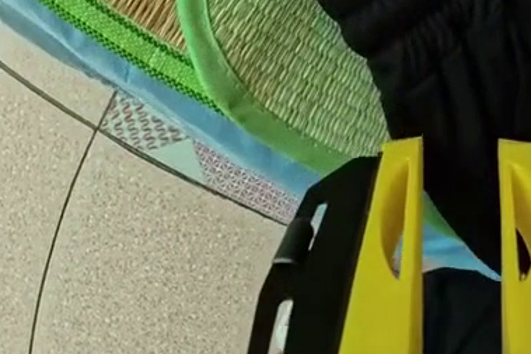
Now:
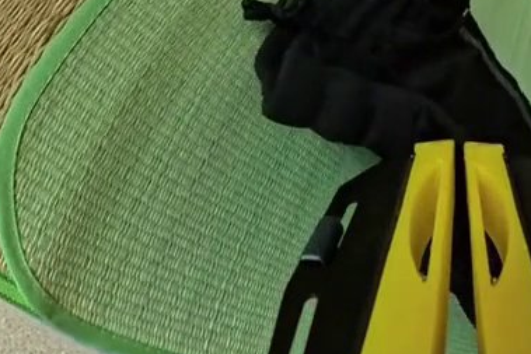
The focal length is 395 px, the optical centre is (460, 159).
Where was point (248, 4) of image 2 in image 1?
out of view
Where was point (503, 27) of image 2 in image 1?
out of view
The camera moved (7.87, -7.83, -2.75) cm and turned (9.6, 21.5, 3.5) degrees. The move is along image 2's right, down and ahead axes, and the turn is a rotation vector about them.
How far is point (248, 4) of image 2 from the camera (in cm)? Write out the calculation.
Match in image 1: out of view, so can't triangulate
Estimated depth: about 27.0 cm
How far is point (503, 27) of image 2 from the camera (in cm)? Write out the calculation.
Match in image 1: out of view, so can't triangulate
Estimated depth: about 62.7 cm
